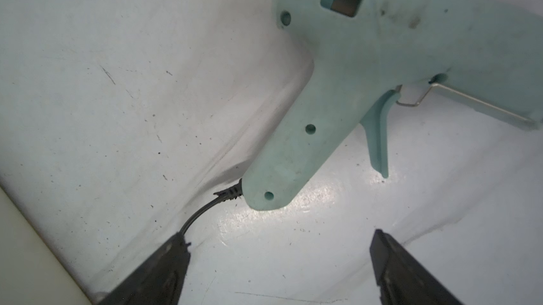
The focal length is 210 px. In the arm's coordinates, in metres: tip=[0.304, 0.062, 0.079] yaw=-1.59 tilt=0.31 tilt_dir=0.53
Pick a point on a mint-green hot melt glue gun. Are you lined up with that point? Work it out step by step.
Mint-green hot melt glue gun: pixel (390, 29)
Going straight down, the gripper lands at: (293, 198)
Error right in the image ≈ 0.041 m
Error up in the image ≈ 0.087 m
Image right, in the arm's axes = (cos(yaw), sin(yaw)) = (cos(-1.59), sin(-1.59)) = (-0.019, -1.000)
Image up, in the arm's axes = (-sin(yaw), cos(yaw)) = (1.000, -0.019)
Move = error right × image right + error up × image up = 0.041 × (-0.019, -1.000) + 0.087 × (1.000, -0.019) = (0.086, -0.043) m
Target = tip + move = (0.304, 0.062) + (0.086, -0.043) = (0.390, 0.019) m
Distance to move = √(0.086² + (-0.043)²) = 0.096 m
Lined up (within 0.02 m)? 0.096 ≥ 0.02, so no
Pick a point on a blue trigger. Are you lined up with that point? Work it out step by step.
Blue trigger: pixel (373, 122)
Going straight down, the gripper lands at: (293, 198)
Error right in the image ≈ 0.042 m
Error up in the image ≈ 0.047 m
Image right, in the arm's axes = (cos(yaw), sin(yaw)) = (cos(-1.59), sin(-1.59)) = (-0.019, -1.000)
Image up, in the arm's axes = (-sin(yaw), cos(yaw)) = (1.000, -0.019)
Move = error right × image right + error up × image up = 0.042 × (-0.019, -1.000) + 0.047 × (1.000, -0.019) = (0.046, -0.043) m
Target = tip + move = (0.304, 0.062) + (0.046, -0.043) = (0.350, 0.019) m
Distance to move = √(0.046² + (-0.043)²) = 0.063 m
Lined up (within 0.02 m)? 0.063 ≥ 0.02, so no
